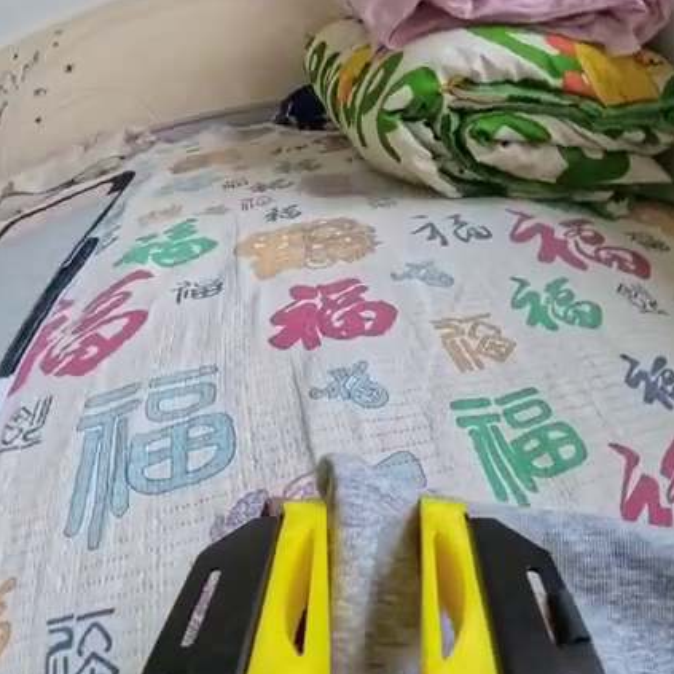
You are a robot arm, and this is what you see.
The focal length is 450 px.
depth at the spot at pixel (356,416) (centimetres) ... 44.0
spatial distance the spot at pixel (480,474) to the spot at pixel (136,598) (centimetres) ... 31.4
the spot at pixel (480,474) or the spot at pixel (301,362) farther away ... spot at pixel (301,362)
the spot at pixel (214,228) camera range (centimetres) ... 89.3
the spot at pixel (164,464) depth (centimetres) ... 40.4
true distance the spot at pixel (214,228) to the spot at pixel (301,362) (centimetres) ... 49.1
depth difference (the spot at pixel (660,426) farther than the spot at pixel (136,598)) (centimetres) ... 12.3
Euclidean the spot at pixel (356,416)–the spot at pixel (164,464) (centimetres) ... 19.1
